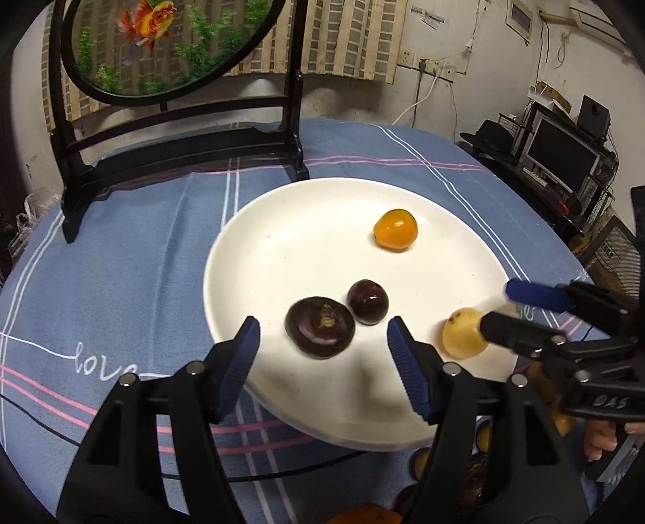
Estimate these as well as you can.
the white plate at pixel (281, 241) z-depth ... 8.7 in.
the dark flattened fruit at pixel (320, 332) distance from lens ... 5.6 in.
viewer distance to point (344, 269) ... 8.3 in.
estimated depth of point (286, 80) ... 10.2 in.
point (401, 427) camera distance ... 4.3 in.
